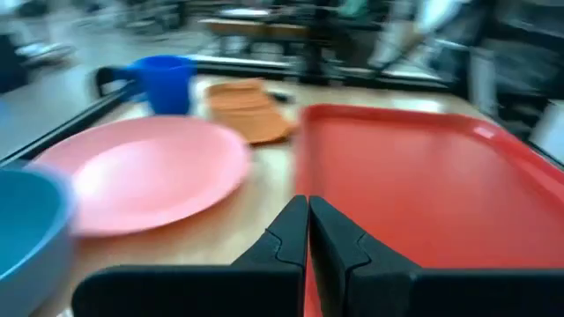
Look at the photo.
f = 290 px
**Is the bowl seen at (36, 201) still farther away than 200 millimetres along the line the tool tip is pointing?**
No

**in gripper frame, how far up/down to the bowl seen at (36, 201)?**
Down: 54 millimetres

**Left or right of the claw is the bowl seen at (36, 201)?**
left

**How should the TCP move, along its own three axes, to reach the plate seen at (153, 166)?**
Left: 177 millimetres / down: 75 millimetres / forward: 241 millimetres

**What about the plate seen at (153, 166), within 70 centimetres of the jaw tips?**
Yes

